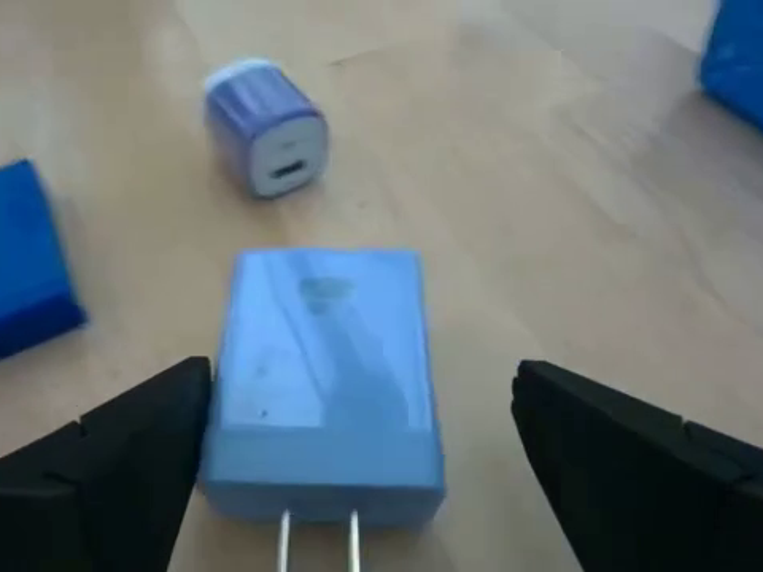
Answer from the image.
Query: How big is the sideways gap from the hand to the light blue charger @ 326,382, and which way in mm? Digits only. Use signs: + is right.
Result: -7
Query: In this picture, how far from the camera is the light blue charger @ 326,382 in mm? Digits only.
Result: 99
